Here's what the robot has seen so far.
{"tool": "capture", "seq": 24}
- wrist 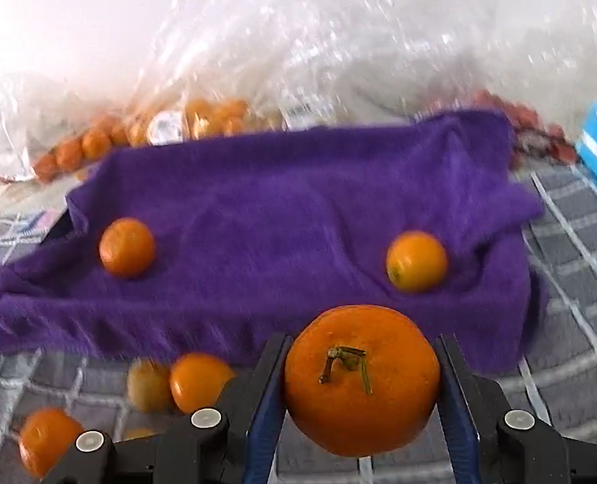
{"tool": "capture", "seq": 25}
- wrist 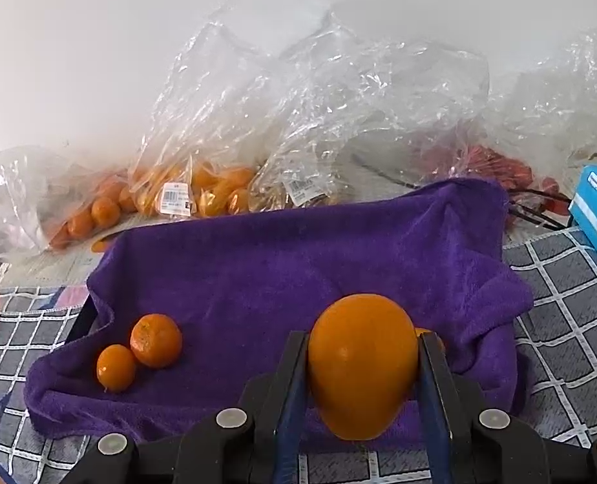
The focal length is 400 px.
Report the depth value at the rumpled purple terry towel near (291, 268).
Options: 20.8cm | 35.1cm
35.1cm
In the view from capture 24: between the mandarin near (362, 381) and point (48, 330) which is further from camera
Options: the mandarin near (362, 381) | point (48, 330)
point (48, 330)
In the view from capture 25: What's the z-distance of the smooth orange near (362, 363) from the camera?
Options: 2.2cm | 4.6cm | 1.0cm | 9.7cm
9.7cm
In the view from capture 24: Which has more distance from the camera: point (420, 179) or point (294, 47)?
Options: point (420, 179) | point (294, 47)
point (294, 47)
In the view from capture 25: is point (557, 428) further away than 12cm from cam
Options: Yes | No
Yes
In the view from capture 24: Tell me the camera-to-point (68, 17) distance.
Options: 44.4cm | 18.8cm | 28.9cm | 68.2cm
44.4cm
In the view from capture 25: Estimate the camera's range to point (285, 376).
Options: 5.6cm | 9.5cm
9.5cm
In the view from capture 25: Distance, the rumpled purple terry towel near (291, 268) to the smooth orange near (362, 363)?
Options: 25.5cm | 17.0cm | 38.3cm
25.5cm
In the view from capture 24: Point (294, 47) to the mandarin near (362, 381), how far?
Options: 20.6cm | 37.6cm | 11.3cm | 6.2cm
37.6cm
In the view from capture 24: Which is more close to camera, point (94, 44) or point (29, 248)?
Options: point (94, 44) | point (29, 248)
point (29, 248)
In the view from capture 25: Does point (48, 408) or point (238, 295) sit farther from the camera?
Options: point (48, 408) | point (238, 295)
point (238, 295)
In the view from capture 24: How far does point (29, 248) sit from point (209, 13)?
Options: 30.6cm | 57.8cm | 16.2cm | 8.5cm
30.6cm
